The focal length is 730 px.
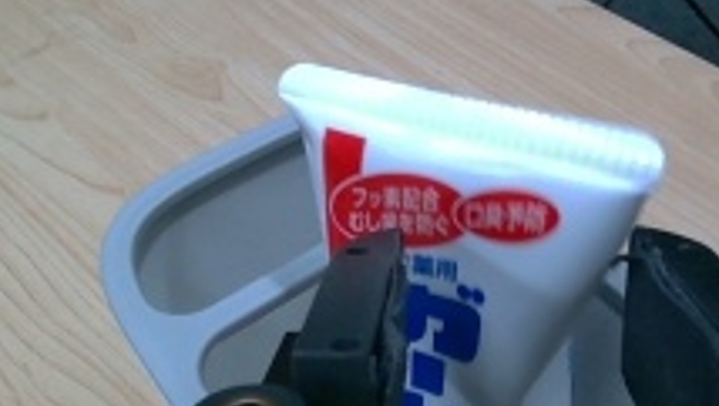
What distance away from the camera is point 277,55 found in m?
0.366

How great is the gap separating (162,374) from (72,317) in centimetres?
16.4

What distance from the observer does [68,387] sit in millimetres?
255

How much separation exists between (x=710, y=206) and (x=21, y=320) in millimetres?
265

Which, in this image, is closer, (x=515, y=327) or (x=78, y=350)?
(x=515, y=327)

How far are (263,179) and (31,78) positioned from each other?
0.811 ft

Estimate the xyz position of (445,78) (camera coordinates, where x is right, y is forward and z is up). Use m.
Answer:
(0.041, 0.345, 0.058)

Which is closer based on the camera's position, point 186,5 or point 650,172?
point 650,172

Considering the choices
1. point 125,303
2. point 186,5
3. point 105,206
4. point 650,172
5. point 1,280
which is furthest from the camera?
point 186,5

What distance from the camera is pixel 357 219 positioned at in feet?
0.341

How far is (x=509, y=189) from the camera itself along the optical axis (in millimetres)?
91

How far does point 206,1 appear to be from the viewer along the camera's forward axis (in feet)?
1.311

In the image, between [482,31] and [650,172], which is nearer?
[650,172]

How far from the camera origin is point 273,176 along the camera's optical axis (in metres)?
0.165

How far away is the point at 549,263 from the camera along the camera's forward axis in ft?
0.303

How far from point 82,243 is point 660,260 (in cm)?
25.4

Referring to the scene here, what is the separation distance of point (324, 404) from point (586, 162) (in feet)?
0.141

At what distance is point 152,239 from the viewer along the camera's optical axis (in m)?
0.148

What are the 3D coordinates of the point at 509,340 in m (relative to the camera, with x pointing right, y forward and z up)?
(0.021, 0.100, -0.019)

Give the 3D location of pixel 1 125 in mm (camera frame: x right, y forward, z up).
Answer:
(-155, 345, 33)

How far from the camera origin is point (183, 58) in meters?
0.368

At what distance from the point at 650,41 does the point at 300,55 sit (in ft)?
0.569

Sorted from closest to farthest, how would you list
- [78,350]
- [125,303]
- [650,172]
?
[650,172] → [125,303] → [78,350]
